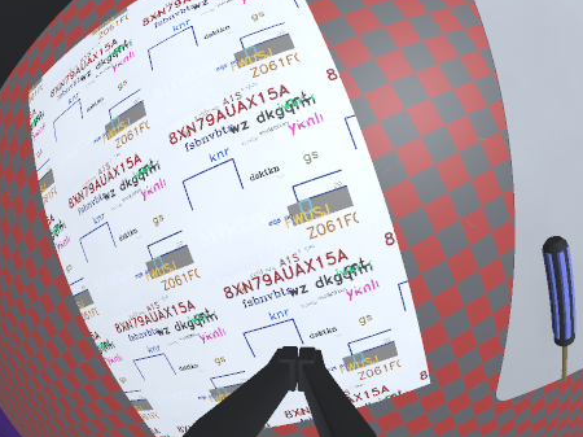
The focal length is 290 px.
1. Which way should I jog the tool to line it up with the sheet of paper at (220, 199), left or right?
left
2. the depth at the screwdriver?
0.13 m
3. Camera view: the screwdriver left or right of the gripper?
right
